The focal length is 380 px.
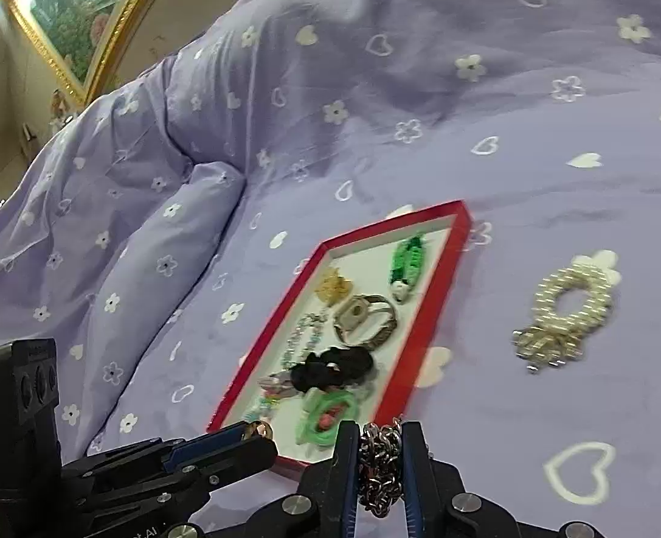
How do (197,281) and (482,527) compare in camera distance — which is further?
(197,281)

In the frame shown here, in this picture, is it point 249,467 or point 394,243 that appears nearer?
point 249,467

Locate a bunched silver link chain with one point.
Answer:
[382, 469]

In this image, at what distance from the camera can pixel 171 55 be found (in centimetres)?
93.8

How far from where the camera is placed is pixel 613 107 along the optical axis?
0.319 m

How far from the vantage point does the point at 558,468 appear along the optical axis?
144 mm

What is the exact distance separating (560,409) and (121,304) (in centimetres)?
76.2

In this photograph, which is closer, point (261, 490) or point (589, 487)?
point (589, 487)

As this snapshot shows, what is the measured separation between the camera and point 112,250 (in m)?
0.832

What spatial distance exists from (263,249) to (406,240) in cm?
32.7

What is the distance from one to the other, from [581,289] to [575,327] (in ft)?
0.132

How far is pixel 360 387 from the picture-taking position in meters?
0.283

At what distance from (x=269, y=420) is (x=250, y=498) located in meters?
0.088

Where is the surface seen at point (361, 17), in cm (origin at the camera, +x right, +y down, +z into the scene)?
(3.3, -40.2, 49.5)

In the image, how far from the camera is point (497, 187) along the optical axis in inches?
14.61

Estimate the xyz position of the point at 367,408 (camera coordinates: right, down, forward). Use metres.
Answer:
(0.027, 0.103, 0.262)

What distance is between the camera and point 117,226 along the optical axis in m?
0.851

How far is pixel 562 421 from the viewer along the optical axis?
0.536 feet
